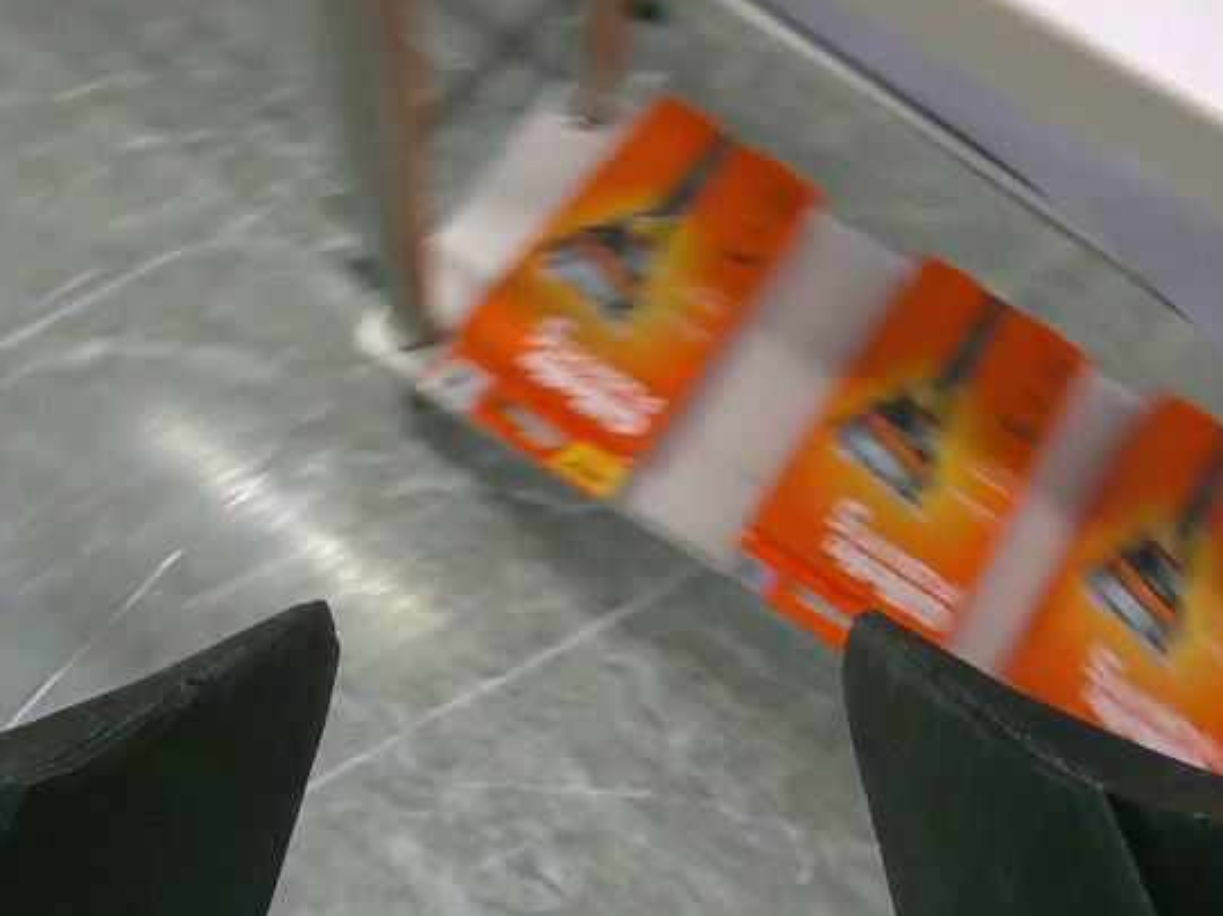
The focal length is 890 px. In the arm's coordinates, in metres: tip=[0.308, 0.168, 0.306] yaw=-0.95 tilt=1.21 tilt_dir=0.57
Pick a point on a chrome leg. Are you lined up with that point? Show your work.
Chrome leg: at (378, 68)
Going straight down, the gripper lands at: (532, 756)
Gap right in the picture ≈ -0.057 m
Gap up in the picture ≈ 0.176 m
Picture right, in the arm's axes = (cos(yaw), sin(yaw)) = (cos(-0.95), sin(-0.95)) = (0.582, -0.813)
Picture up, in the arm's axes = (-sin(yaw), cos(yaw)) = (0.813, 0.582)
Move = gap right × picture right + gap up × picture up = -0.057 × (0.582, -0.813) + 0.176 × (0.813, 0.582) = (0.110, 0.149) m
Goal = tip + move = (0.308, 0.168) + (0.110, 0.149) = (0.418, 0.317) m
Distance to move = √(0.110² + 0.149²) = 0.185 m
Lined up (within 0.02 m)? 0.185 ≥ 0.02, so no
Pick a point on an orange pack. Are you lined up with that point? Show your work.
Orange pack: at (579, 353)
Going straight down, the gripper lands at: (532, 756)
Gap right in the picture ≈ 0.013 m
Gap up in the picture ≈ 0.169 m
Picture right, in the arm's axes = (cos(yaw), sin(yaw)) = (cos(-0.95), sin(-0.95)) = (0.582, -0.813)
Picture up, in the arm's axes = (-sin(yaw), cos(yaw)) = (0.813, 0.582)
Move = gap right × picture right + gap up × picture up = 0.013 × (0.582, -0.813) + 0.169 × (0.813, 0.582) = (0.145, 0.088) m
Goal = tip + move = (0.308, 0.168) + (0.145, 0.088) = (0.453, 0.256) m
Distance to move = √(0.145² + 0.088²) = 0.170 m
Lined up (within 0.02 m)? 0.170 ≥ 0.02, so no
